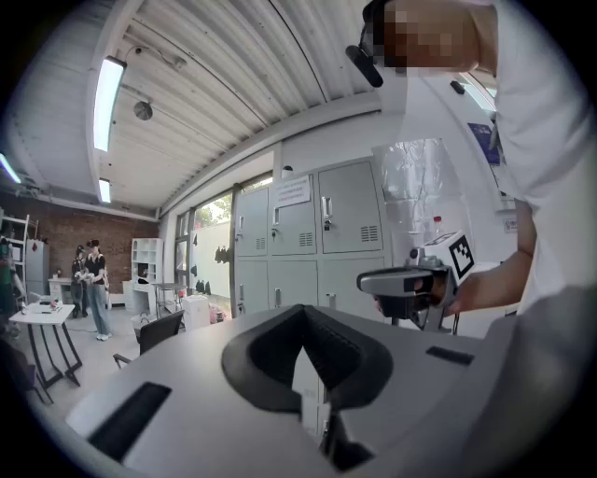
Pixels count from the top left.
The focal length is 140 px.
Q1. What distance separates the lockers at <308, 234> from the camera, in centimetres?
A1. About 68 centimetres from the camera.

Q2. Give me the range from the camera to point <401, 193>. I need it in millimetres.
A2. Estimated at 582 millimetres.

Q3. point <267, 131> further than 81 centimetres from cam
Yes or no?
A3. Yes.

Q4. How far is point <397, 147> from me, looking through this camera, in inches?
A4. 23 inches from the camera.

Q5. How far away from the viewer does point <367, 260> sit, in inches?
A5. Somewhere near 22 inches.

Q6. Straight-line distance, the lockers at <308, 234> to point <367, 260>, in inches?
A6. 12 inches or so.

